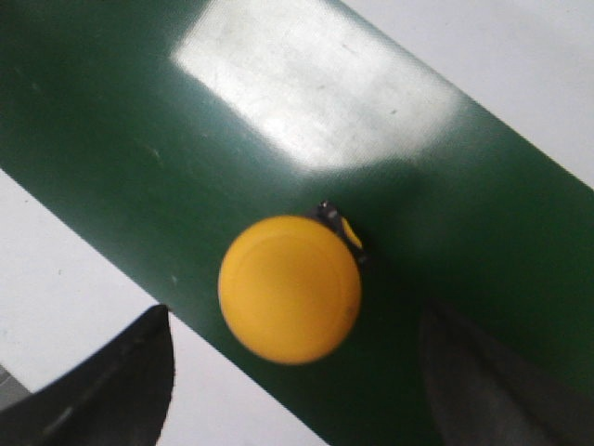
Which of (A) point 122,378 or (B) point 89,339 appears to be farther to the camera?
(B) point 89,339

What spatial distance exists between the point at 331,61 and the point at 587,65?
0.15m

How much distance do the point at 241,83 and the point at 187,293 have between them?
94 millimetres

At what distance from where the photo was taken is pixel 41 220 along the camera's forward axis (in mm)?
285

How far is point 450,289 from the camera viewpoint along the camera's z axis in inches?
7.39

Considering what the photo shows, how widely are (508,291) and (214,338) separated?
0.12m

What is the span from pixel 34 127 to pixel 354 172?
144 millimetres

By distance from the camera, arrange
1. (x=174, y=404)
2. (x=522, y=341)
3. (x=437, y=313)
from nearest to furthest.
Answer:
(x=437, y=313)
(x=522, y=341)
(x=174, y=404)

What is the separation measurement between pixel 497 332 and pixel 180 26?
0.600ft

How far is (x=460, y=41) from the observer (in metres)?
0.25

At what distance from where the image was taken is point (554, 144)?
0.801 feet

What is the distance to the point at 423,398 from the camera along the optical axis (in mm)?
191

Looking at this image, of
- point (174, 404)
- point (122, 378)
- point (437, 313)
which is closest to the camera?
point (122, 378)

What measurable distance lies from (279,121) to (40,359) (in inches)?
8.74

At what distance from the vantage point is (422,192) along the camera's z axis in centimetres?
18.7

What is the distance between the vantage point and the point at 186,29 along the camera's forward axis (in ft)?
0.65

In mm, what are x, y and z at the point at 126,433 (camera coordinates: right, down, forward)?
(-31, 41, 86)

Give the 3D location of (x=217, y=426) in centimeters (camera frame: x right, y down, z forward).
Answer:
(-4.6, 12.8, 27.6)

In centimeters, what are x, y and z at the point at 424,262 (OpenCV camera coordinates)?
(5.4, 2.1, 18.8)

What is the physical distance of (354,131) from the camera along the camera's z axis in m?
0.19

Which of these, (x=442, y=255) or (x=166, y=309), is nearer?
(x=166, y=309)

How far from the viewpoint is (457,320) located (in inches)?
4.00

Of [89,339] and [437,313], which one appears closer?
[437,313]
